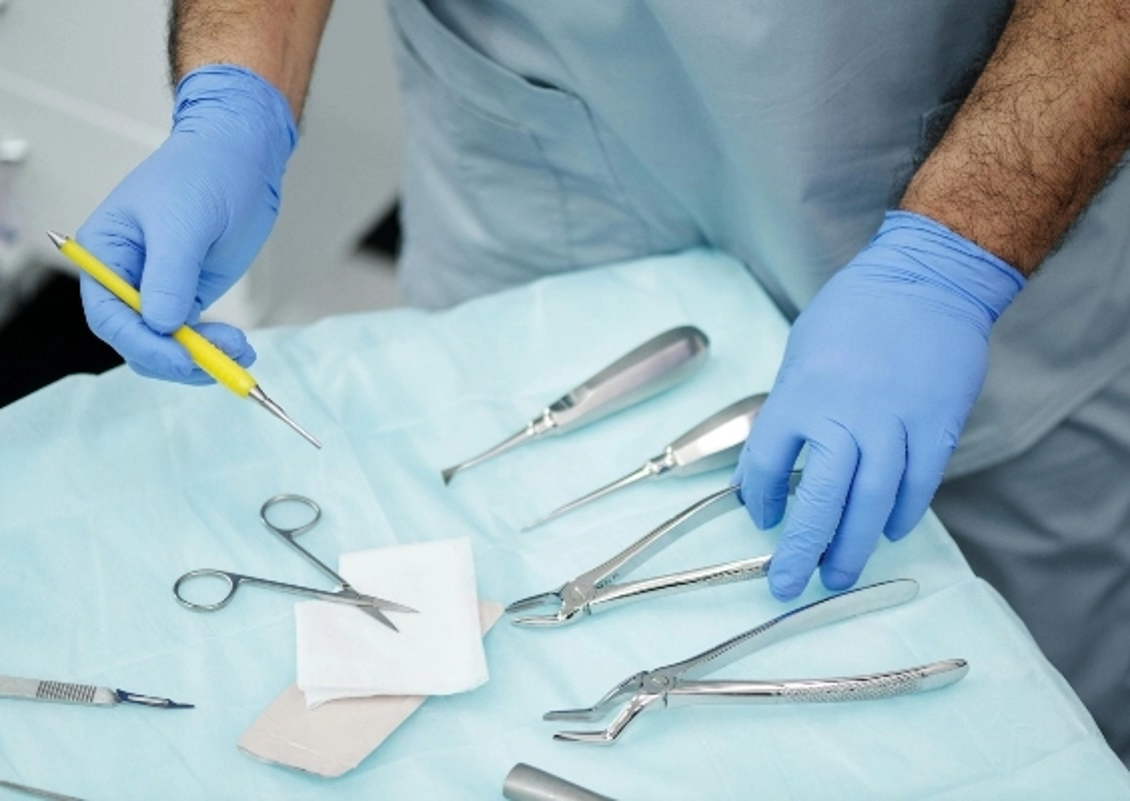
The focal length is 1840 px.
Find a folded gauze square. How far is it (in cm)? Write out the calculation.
Pixel: (385, 649)
Opposite edges: (299, 675), (473, 589)
Size in the image = √((473 − 299)² + (675 − 589)²) = 194 px
Real size ≈ 7.9 cm
Depth = focal length × real size / size in the image = 1840 × 7.9 / 194 = 74.9 cm
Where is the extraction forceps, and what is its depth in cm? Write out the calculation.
Pixel: (764, 691)
Opposite edges: (547, 715), (960, 659)
Size in the image = √((960 − 547)² + (715 − 659)²) = 417 px
Real size ≈ 16.3 cm
Depth = focal length × real size / size in the image = 1840 × 16.3 / 417 = 71.9 cm
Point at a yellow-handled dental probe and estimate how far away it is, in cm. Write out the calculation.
Pixel: (179, 335)
Opposite edges: (49, 231), (321, 445)
Size in the image = √((321 − 49)² + (445 − 231)²) = 346 px
Real size ≈ 14.7 cm
Depth = focal length × real size / size in the image = 1840 × 14.7 / 346 = 78.2 cm
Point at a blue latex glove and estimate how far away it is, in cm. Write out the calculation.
Pixel: (872, 397)
Opposite edges: (780, 597), (952, 233)
Size in the image = √((952 − 780)² + (597 − 233)²) = 403 px
Real size ≈ 17.2 cm
Depth = focal length × real size / size in the image = 1840 × 17.2 / 403 = 78.5 cm
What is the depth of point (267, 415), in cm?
83.7
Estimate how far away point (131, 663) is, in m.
0.734
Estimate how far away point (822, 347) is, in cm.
79.4
